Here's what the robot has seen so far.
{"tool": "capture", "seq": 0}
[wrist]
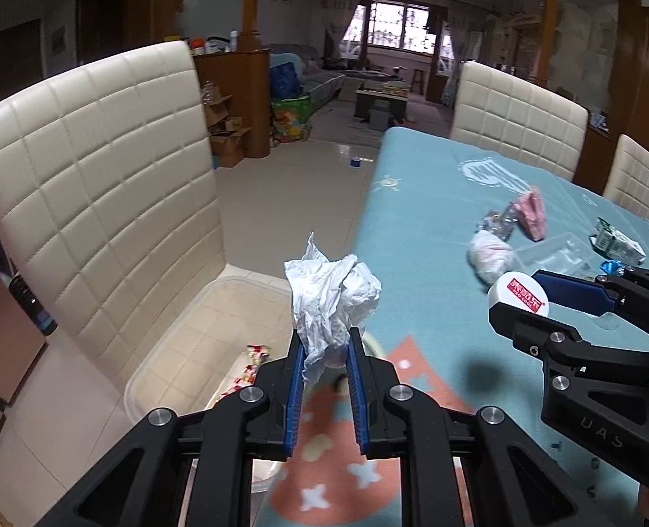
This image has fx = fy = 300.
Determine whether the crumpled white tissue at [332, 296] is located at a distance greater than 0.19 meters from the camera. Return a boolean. False
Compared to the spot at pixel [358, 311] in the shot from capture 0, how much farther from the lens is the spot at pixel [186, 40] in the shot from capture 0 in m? 1.622 meters
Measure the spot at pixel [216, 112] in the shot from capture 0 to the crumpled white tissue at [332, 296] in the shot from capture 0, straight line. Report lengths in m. 2.188 meters
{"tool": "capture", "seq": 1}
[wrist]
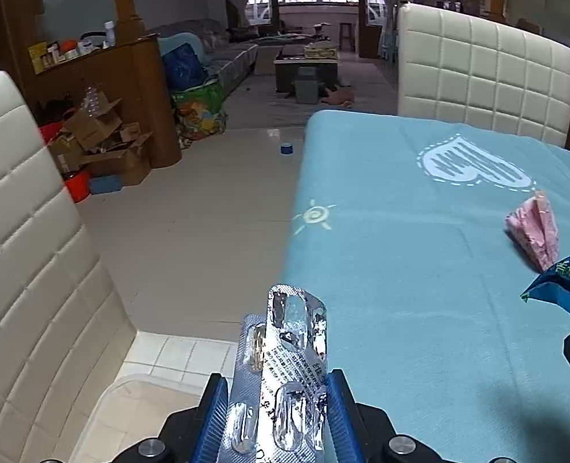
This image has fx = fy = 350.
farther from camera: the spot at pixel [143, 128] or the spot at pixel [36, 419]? The spot at pixel [143, 128]
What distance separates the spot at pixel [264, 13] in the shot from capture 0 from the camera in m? 2.843 meters
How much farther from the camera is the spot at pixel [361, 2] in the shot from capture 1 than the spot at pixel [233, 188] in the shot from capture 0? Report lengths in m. 2.713 meters
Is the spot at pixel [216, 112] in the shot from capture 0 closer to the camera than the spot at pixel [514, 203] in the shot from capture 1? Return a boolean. False
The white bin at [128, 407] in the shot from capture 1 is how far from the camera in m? 0.343 meters
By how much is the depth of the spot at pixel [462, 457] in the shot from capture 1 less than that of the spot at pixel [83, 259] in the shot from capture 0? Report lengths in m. 0.158 meters
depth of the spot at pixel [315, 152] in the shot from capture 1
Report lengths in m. 0.420 meters
